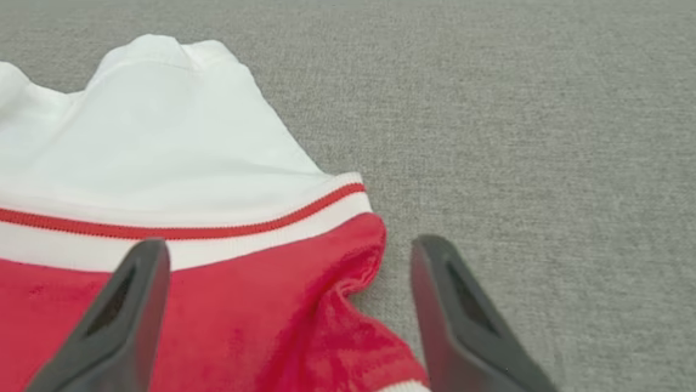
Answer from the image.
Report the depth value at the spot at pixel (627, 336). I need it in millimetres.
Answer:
153
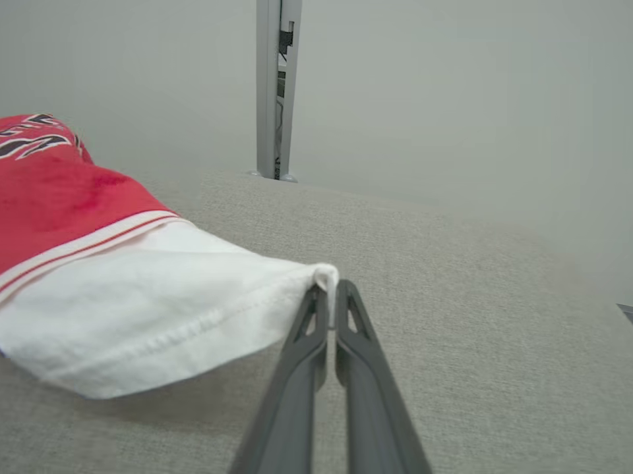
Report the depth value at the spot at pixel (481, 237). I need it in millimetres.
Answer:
351
